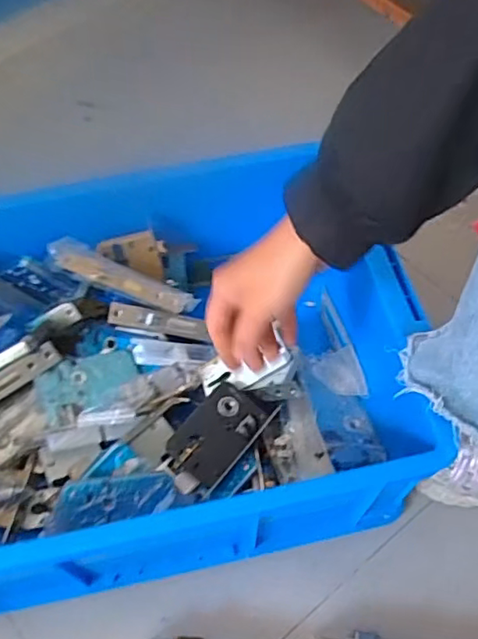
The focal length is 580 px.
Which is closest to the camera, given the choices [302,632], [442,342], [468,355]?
[468,355]

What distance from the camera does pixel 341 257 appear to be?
14.64 inches

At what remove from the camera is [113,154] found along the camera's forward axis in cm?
96.4

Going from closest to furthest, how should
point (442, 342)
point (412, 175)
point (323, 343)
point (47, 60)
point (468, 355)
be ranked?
point (412, 175)
point (468, 355)
point (442, 342)
point (323, 343)
point (47, 60)

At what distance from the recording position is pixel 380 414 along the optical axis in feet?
1.844

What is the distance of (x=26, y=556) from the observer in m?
0.389

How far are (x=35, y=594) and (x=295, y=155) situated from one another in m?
0.491

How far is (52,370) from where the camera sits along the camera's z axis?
1.880 feet

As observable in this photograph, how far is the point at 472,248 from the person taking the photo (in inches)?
27.54

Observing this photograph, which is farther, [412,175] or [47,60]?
[47,60]

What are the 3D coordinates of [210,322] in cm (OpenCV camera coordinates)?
(-2.1, 0.5, 44.4)

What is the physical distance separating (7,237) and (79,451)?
0.731 ft

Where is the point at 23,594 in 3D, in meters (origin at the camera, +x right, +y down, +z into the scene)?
(-0.203, 0.257, 0.510)

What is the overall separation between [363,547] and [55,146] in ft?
2.411

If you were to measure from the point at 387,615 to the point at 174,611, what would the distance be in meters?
0.204

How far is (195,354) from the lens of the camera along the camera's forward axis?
652 millimetres

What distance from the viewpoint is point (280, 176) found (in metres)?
0.616

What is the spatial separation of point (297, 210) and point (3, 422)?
378 millimetres

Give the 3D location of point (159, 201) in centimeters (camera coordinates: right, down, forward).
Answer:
(-8.0, -11.2, 61.5)

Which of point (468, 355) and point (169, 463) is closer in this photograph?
point (468, 355)

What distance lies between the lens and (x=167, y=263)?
663mm

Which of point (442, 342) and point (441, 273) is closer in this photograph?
point (442, 342)

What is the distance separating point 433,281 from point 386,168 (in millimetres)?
430
